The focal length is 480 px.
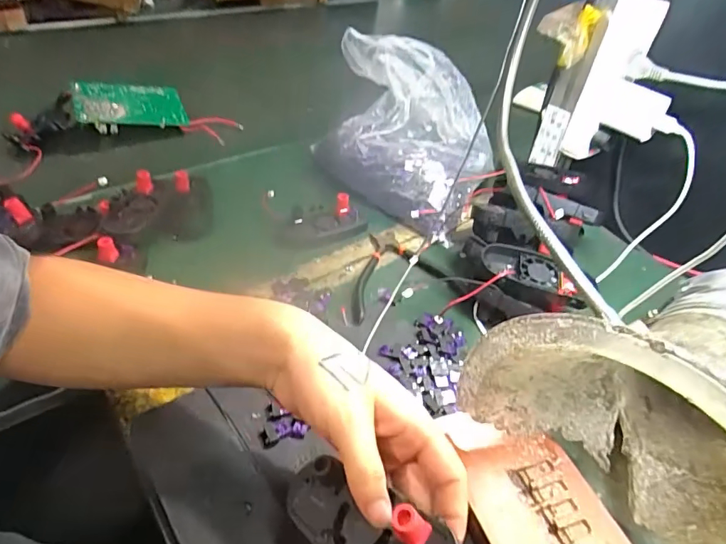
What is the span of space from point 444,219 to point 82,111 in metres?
0.548

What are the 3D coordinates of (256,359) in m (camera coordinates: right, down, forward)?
(-0.068, 0.057, 0.308)

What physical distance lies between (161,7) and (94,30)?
0.254m

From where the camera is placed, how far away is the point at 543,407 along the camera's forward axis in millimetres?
364

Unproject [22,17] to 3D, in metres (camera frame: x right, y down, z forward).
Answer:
(-0.778, -0.582, 1.093)

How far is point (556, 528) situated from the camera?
1.074 ft

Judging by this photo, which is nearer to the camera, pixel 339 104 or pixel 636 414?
pixel 636 414

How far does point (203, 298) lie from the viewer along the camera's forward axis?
12.89 inches

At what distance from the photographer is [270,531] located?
1.075ft

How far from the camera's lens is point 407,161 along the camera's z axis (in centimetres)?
59.2

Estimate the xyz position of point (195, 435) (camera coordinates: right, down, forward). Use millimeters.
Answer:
(-130, 126, 370)

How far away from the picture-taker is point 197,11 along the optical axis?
4.426 feet

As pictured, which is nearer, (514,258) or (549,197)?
(514,258)

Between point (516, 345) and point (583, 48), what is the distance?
403 mm

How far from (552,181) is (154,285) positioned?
47.7cm

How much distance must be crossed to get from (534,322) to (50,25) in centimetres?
138.5

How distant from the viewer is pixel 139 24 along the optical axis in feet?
4.070

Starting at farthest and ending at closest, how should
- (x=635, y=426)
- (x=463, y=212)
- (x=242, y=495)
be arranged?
(x=463, y=212) > (x=635, y=426) > (x=242, y=495)

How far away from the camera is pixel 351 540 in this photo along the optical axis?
26.7 centimetres

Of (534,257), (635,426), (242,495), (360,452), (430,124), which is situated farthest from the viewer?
(430,124)

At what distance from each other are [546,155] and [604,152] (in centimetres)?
7.9

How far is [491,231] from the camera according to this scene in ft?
1.731

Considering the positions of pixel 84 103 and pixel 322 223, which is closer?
pixel 322 223
